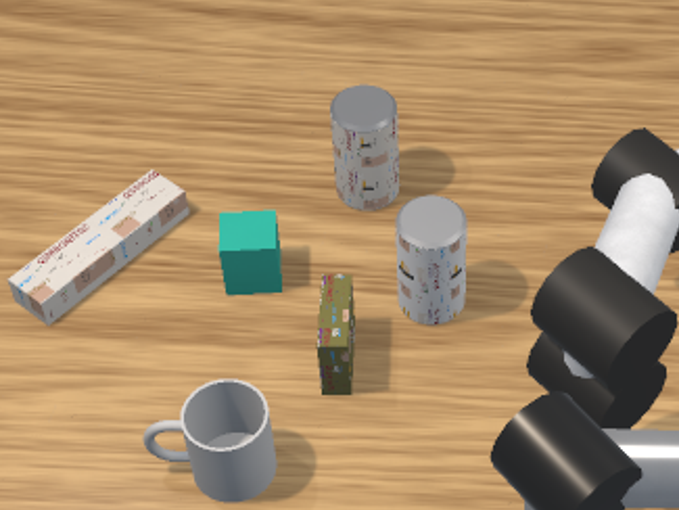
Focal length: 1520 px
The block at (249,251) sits 147 cm from the camera.
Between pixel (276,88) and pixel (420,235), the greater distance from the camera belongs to pixel (276,88).
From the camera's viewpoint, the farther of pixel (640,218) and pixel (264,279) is pixel (264,279).
